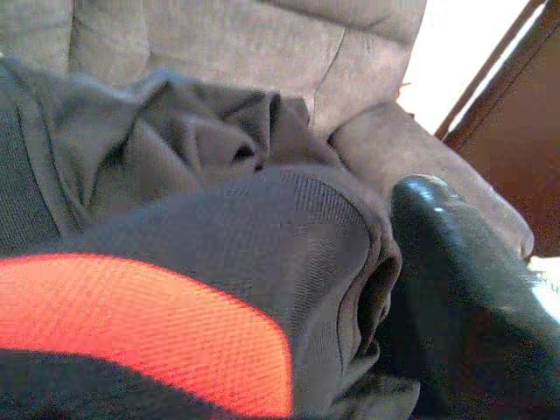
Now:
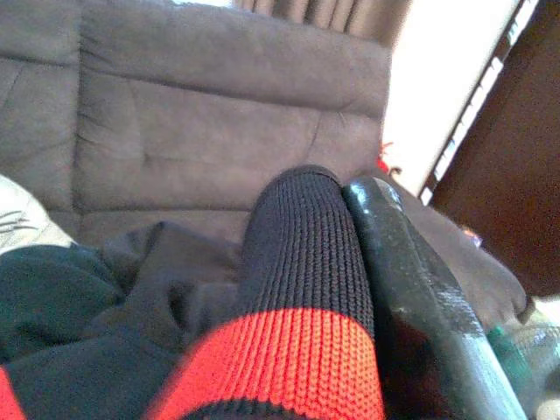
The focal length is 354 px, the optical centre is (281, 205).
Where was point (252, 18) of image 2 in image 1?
out of view
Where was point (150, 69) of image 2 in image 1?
out of view
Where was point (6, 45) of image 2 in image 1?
out of view
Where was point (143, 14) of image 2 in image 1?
out of view
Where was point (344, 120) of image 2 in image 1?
[370, 41]
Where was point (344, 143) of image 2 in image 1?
[366, 68]
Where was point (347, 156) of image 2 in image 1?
[368, 83]
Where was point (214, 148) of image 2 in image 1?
[227, 54]
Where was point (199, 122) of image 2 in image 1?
[212, 21]
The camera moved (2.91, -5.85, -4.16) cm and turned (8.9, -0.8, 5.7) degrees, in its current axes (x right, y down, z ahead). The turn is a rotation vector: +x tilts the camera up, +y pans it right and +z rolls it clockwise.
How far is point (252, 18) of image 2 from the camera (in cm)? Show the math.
In image 1: out of view, so can't triangulate
Estimated depth ≈ 90.2 cm
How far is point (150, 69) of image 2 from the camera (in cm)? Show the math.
In image 1: out of view, so can't triangulate
Estimated depth ≈ 81.0 cm
